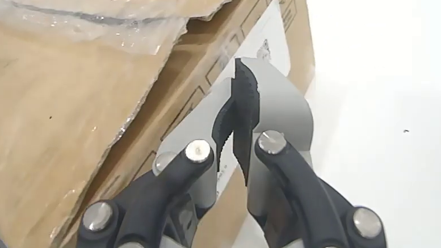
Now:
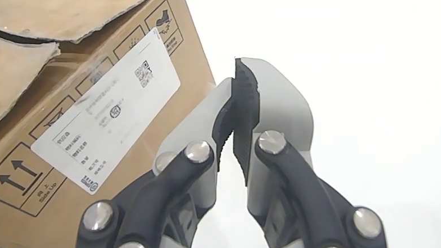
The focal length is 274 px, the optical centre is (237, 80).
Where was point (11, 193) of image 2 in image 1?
hidden
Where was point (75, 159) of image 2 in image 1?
hidden
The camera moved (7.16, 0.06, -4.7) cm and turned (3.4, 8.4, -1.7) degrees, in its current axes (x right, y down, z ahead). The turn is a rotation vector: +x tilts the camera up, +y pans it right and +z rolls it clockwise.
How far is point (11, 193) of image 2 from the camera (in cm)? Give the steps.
Match in image 1: hidden, so can't triangulate
Depth: about 16.2 cm
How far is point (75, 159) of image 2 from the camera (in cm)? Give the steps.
Match in image 1: hidden, so can't triangulate
Depth: about 19.8 cm
